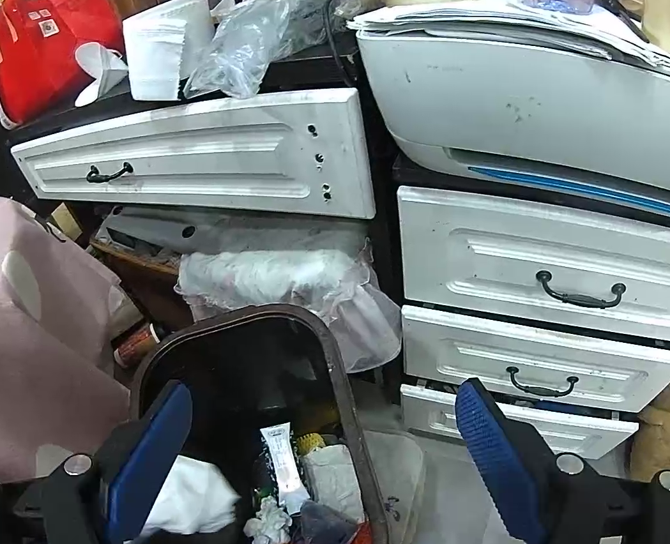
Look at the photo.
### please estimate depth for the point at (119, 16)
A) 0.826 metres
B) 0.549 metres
B

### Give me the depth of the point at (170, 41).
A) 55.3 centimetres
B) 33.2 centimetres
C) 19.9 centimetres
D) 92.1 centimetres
B

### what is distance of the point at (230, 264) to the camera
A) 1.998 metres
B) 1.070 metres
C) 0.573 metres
C

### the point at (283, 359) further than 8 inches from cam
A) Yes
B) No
A

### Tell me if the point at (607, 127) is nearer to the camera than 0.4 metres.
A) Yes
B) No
A

